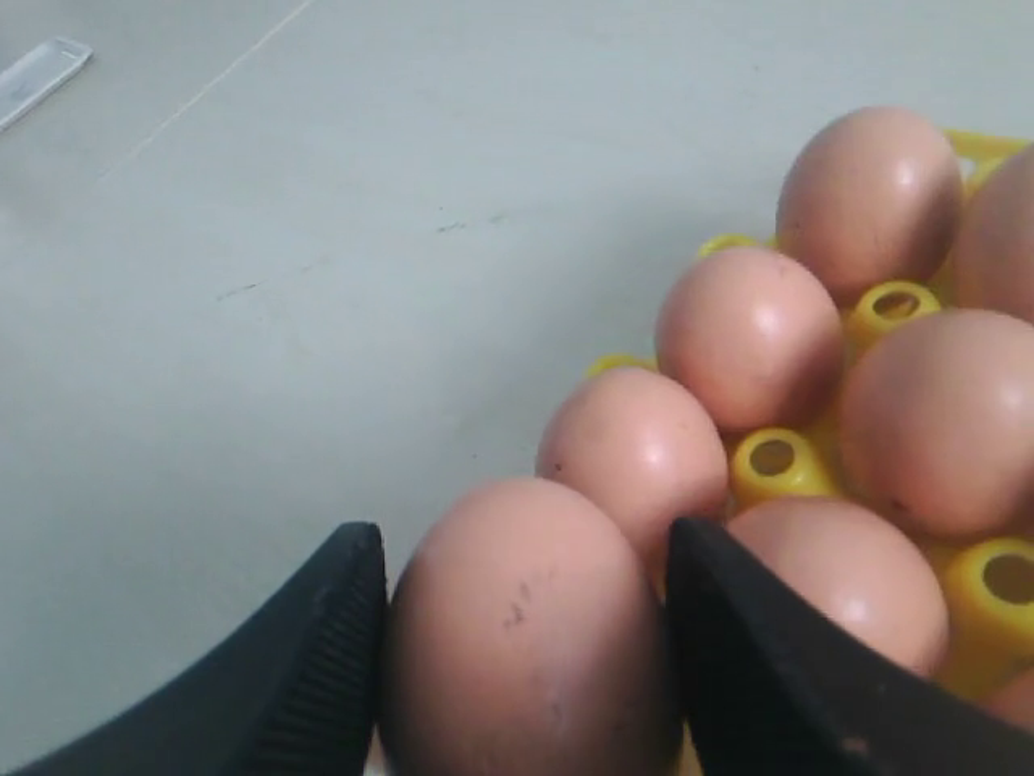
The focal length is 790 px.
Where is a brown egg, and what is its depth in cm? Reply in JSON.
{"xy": [525, 647], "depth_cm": 9.5}
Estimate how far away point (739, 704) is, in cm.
8.7
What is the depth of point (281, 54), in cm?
60.2
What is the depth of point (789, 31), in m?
0.357
